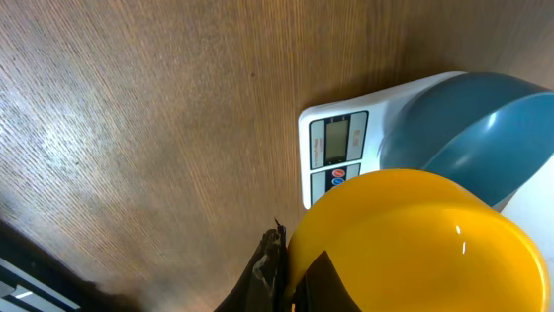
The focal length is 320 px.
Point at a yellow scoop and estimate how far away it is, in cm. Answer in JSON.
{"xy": [428, 254], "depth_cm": 10.3}
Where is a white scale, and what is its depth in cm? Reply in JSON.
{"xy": [344, 127], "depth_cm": 29.6}
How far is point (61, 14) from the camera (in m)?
0.18
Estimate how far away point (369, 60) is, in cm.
28.0
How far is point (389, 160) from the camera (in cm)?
28.5
